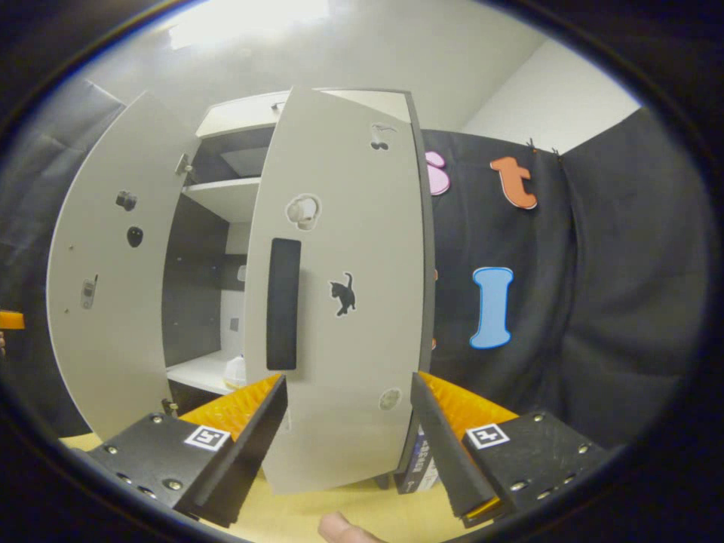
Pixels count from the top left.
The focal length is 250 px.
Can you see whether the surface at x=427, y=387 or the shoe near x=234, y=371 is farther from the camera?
the shoe near x=234, y=371

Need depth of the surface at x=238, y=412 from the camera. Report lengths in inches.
roughly 3 in

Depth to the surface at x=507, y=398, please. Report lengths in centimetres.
roughly 73 cm

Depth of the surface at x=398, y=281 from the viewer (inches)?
roughly 14 in

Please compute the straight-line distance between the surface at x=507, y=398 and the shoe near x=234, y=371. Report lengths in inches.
roughly 39 in

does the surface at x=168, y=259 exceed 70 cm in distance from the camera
no

